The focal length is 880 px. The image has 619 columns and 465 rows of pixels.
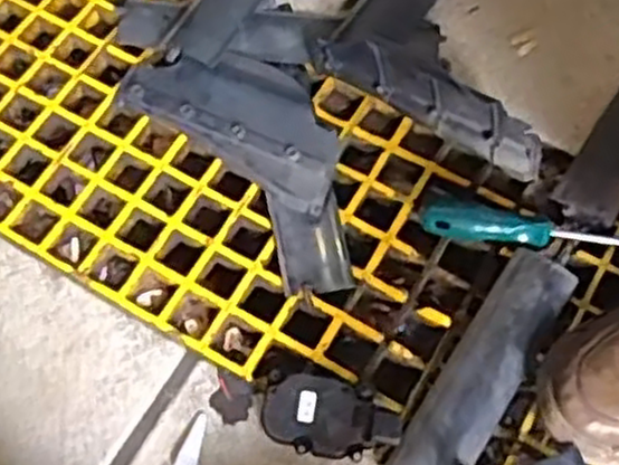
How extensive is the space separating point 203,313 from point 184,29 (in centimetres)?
24.3

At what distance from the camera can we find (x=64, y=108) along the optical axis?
28.99 inches

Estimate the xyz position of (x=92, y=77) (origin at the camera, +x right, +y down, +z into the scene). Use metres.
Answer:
(-0.191, -0.136, 0.758)

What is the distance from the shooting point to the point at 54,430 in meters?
0.622

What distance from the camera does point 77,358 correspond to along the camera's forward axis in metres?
0.645

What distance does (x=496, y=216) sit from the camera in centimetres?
68.3

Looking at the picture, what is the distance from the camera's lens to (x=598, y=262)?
687mm

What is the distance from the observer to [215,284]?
71.5cm

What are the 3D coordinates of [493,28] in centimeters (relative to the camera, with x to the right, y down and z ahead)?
(16.4, -18.3, 79.1)

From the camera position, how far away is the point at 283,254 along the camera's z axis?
680 mm

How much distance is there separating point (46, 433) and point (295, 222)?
0.798ft

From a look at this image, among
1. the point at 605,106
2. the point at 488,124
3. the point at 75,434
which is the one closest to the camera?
the point at 75,434

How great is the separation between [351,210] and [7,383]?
0.967 feet

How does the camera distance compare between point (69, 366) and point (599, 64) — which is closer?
point (69, 366)

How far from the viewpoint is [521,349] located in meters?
0.648

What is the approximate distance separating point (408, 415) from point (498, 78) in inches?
12.24

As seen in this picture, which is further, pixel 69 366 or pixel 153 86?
pixel 153 86

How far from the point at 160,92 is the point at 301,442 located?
12.61 inches

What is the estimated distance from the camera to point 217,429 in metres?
0.628

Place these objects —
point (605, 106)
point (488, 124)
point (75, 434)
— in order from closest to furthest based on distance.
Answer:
1. point (75, 434)
2. point (488, 124)
3. point (605, 106)

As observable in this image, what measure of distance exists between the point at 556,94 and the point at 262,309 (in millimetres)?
315

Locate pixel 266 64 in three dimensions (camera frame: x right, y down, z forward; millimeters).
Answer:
(-37, -145, 752)

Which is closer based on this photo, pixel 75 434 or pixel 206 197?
pixel 75 434
